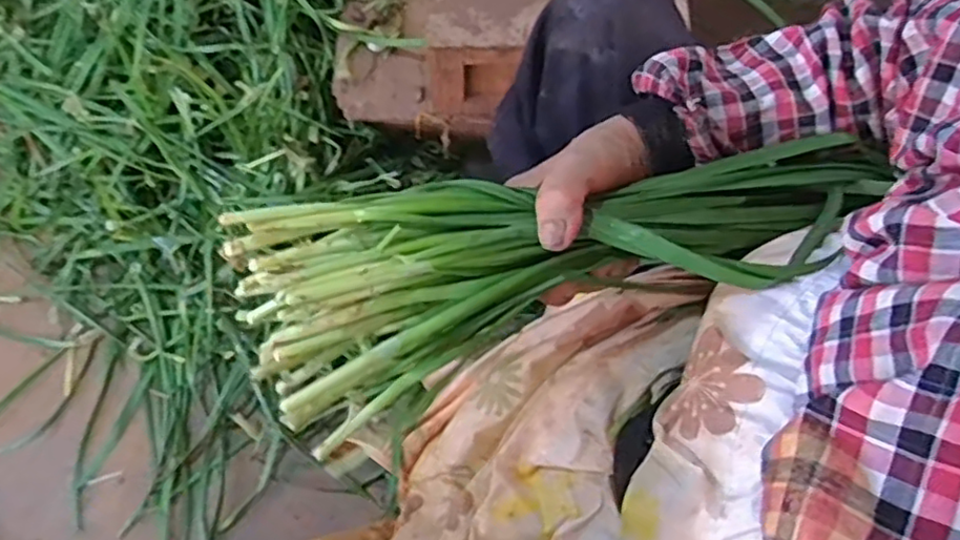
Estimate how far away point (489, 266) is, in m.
0.322
